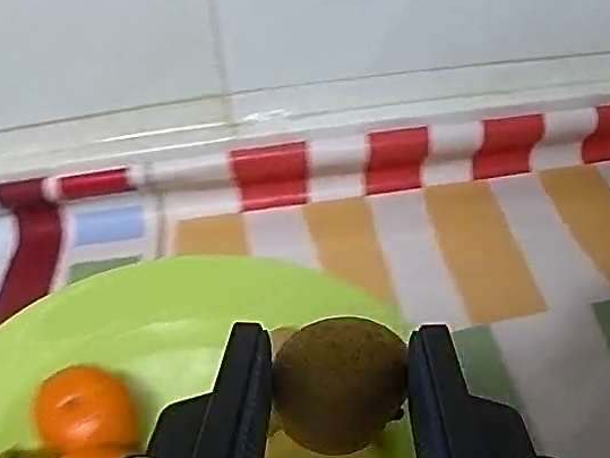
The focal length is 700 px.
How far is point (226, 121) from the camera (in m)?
0.388
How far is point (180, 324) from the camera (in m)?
0.307
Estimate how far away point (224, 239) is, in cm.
37.3
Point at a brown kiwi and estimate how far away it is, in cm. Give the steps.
Location: (343, 372)
Opposite edges: (339, 317), (339, 454)
Apparent size = 454 − 317 = 137 px
True size ≈ 2.6 cm
Distance from the camera = focal length × true size ÷ apparent size = 700 × 2.6 ÷ 137 = 13.3 cm
